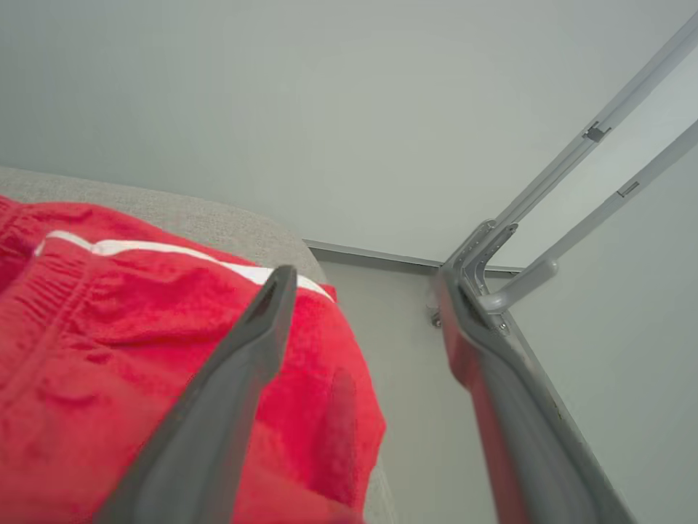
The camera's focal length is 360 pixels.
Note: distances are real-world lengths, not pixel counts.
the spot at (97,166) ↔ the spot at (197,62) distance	0.214 m
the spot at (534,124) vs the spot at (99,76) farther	the spot at (534,124)
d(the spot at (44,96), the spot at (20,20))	0.086 m
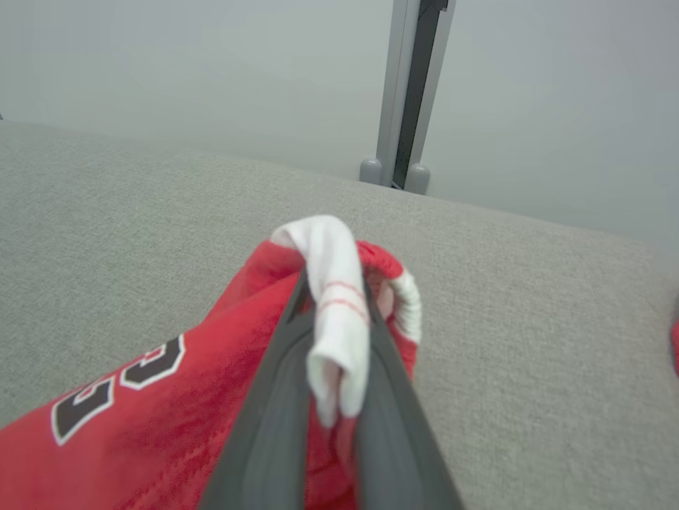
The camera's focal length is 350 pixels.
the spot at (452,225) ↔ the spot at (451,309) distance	0.096 m
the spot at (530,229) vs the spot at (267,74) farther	the spot at (267,74)
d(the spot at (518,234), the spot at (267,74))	0.487 m
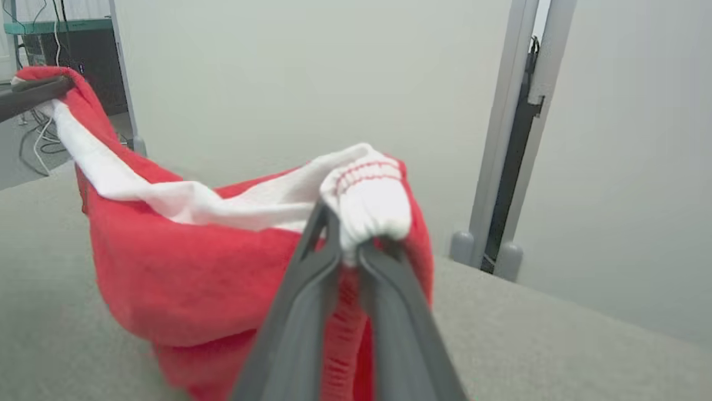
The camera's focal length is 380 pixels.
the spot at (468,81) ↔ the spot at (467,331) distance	0.426 m
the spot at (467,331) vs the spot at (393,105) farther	the spot at (393,105)
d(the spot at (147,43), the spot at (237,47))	0.335 m
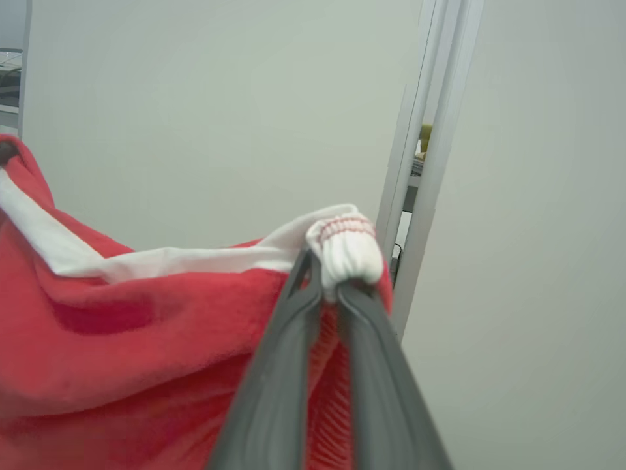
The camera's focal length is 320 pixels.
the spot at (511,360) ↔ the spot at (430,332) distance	0.127 m
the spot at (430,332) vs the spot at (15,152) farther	the spot at (430,332)
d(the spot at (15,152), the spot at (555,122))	0.558 m
